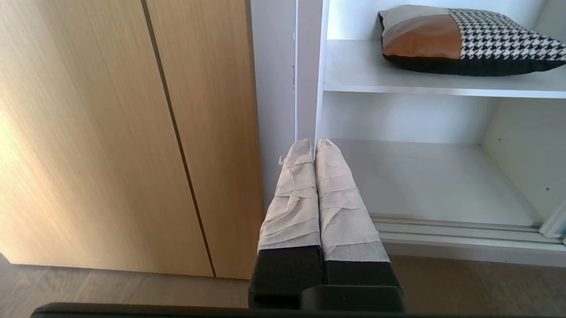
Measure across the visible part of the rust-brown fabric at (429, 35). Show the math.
Physical size ≈ 20.0 cm
Edges: (385, 33), (461, 37)
Size in the image = sqrt((461 - 385)^2 + (37 - 33)^2) = 76 px
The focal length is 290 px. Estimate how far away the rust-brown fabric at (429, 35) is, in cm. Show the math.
Distance from the camera = focal length * physical size / size in the image = 290 * 20.0 / 76 = 76.3 cm
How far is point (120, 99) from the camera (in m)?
0.563
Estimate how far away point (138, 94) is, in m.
0.554
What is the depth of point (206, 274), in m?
0.929
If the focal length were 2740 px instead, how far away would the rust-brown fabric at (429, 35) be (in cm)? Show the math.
Distance from the camera = focal length * physical size / size in the image = 2740 * 20.0 / 76 = 721.1 cm
